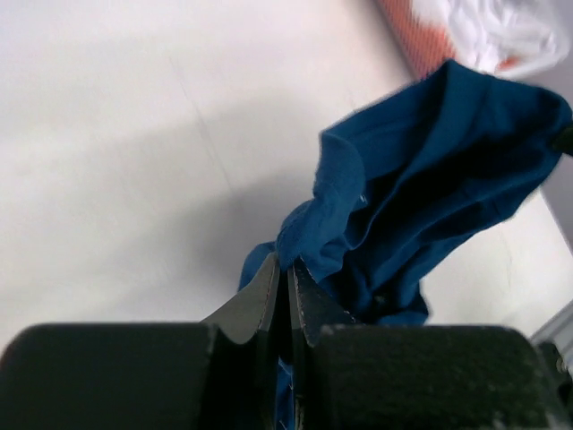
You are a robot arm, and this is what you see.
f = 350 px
Relative to point column 500, row 93, how far back does point column 307, row 100 sit? Give it in centimetres.
roughly 28.7 cm
how far is it point column 500, row 93 to point column 433, row 15
Give it in centimetres.
roughly 34.0 cm
How far is point column 148, row 232 from me, looking through this camera? Give it in centimetres.
roughly 37.1 cm
Camera-wise, point column 25, row 296 or point column 405, row 56, which is closer?
point column 25, row 296
So how far away from us is point column 192, row 270 in this picture? Give it in centimetres.
roughly 37.7 cm
Camera distance of point column 433, row 15? Give it in centimetres.
roughly 46.0 cm
Any idea how far point column 192, row 270 is from point column 307, row 100? Give it in centimetres.
roughly 27.5 cm
